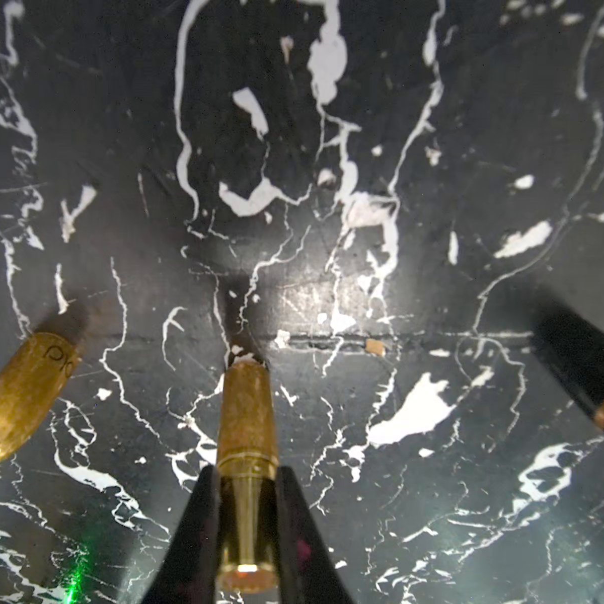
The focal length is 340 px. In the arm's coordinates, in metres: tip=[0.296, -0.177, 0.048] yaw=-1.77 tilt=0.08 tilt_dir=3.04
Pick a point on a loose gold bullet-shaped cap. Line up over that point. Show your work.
Loose gold bullet-shaped cap: pixel (21, 397)
Spot straight below the gripper: (254, 486)
Gap right in the image ~ -0.069 m
Gap up in the image ~ 0.017 m
Image right, in the arm's axes = (cos(yaw), sin(yaw)) = (cos(-1.77), sin(-1.77)) = (-0.198, -0.980)
Image up, in the arm's axes = (-sin(yaw), cos(yaw)) = (0.980, -0.198)
Move = gap right * image right + gap up * image up = -0.069 * (-0.198, -0.980) + 0.017 * (0.980, -0.198) = (0.030, 0.064) m
Target = tip + move = (0.296, -0.177) + (0.030, 0.064) = (0.326, -0.113) m
Length of the move = sqrt(0.030**2 + 0.064**2) = 0.071 m
Lined up already (within 0.02 m)? 0.071 >= 0.02, so no
